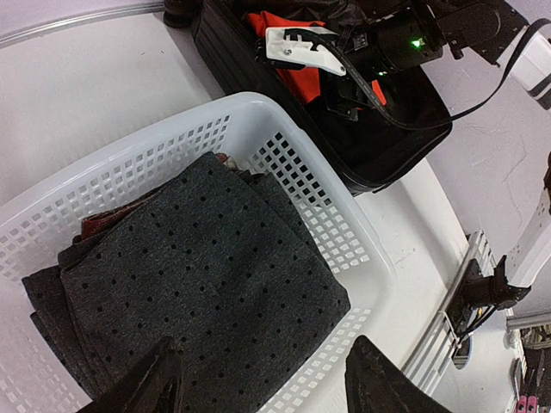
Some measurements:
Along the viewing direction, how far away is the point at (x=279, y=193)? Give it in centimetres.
approx. 26.4cm
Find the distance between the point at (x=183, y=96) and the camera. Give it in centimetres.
approx. 36.3cm
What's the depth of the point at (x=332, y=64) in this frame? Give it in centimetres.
approx. 28.0cm
